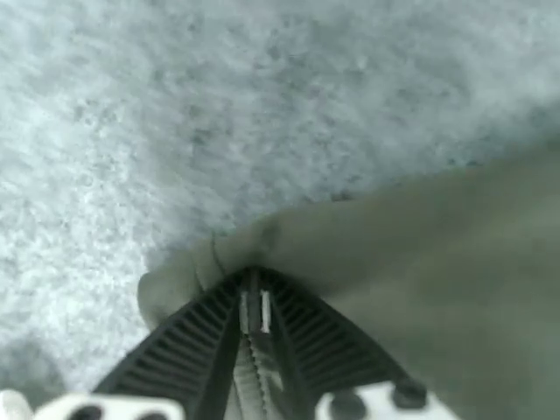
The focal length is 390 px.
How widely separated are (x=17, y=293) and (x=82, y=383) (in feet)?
0.126

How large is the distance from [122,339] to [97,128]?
2.68 inches

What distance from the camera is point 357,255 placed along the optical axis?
113 millimetres

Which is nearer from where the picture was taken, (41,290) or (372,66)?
(372,66)

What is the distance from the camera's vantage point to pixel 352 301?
11.7cm

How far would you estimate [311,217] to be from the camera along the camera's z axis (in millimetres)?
110

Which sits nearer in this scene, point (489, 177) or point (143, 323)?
point (489, 177)

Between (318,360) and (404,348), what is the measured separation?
0.045 metres

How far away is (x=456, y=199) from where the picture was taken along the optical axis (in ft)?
0.349

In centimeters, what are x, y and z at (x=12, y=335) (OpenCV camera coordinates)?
(-8.6, 4.0, 12.8)

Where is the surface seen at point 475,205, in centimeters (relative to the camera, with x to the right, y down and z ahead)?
(5.3, -0.2, 10.7)

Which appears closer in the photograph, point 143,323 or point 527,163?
point 527,163

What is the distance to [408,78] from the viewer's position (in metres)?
0.101

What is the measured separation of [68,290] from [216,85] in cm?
7.8

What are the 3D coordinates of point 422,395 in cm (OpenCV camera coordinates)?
(2.7, 3.5, 7.6)

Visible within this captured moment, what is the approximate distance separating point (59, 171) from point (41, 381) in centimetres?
7.7

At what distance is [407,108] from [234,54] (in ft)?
0.152

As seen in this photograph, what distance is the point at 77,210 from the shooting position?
0.113m

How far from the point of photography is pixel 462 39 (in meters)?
0.098

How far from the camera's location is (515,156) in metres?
0.106

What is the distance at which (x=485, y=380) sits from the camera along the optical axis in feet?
0.404
